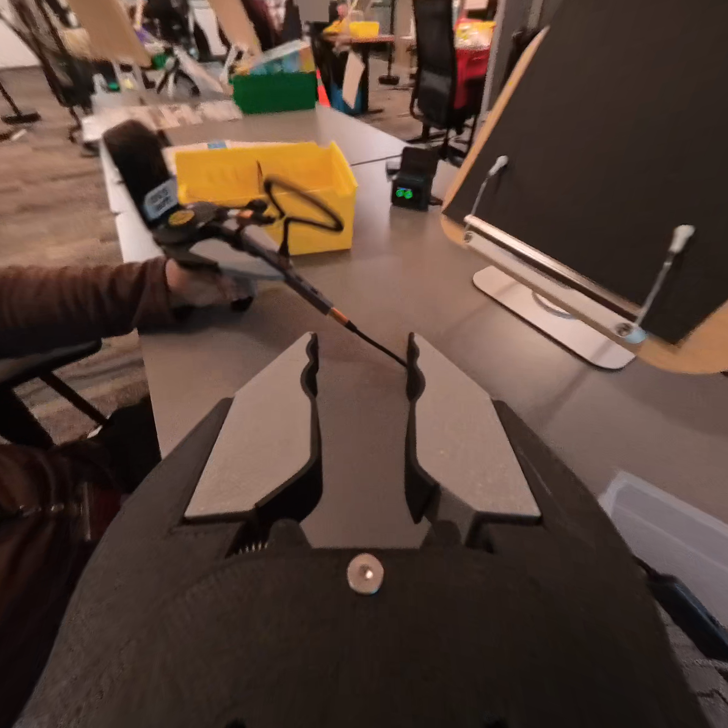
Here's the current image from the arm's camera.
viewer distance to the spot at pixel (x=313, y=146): 22.1 in
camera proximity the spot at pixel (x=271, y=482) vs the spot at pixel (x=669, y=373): the spot at pixel (x=271, y=482)
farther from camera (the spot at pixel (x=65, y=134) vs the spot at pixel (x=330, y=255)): the spot at pixel (x=65, y=134)
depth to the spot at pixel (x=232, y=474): 2.7 in
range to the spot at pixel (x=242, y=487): 2.6 in
